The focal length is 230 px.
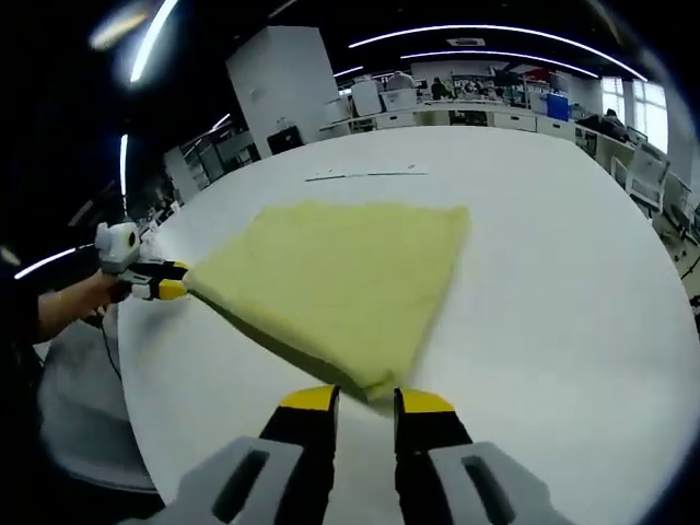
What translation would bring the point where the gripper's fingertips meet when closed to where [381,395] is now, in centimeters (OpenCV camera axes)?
(0.1, 1.4, 0.0)

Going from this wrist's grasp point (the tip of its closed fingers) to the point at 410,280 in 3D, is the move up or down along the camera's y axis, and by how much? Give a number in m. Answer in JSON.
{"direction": "up", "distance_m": 0.056}

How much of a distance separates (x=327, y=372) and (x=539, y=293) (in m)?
0.18

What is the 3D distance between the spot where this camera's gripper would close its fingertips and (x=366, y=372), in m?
0.01

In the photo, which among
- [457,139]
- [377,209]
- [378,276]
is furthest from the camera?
[457,139]

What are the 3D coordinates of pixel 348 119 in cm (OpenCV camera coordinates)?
(-13.3, -177.2, 208.4)

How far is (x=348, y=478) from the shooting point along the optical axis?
0.311 ft

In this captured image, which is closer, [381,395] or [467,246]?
[381,395]

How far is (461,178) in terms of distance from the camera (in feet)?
1.06

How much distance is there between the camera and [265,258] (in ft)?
0.90

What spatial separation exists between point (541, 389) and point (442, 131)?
32.49 inches

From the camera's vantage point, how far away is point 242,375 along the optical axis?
0.16 metres

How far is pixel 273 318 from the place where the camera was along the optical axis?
19.1cm

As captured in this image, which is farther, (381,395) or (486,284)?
(486,284)

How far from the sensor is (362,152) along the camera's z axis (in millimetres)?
594

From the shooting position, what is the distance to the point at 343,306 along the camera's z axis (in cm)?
18.4

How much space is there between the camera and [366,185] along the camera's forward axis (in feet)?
1.26

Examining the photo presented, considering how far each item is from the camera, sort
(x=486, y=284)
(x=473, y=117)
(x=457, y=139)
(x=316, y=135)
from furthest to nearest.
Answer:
(x=473, y=117), (x=316, y=135), (x=457, y=139), (x=486, y=284)

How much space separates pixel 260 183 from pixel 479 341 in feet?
2.58

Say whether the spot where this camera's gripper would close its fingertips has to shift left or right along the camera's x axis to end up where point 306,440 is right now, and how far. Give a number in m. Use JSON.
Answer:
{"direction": "left", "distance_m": 0.030}

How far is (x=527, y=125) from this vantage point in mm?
1244

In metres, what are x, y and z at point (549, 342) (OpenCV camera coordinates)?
(0.131, 0.043, 0.116)

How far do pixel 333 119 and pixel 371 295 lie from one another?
2.71 m

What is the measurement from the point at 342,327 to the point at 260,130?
342.6cm

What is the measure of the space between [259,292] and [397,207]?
0.20 metres

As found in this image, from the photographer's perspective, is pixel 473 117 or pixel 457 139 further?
pixel 473 117

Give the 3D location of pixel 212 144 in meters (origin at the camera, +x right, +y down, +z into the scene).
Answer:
(-3.798, -3.506, 4.266)
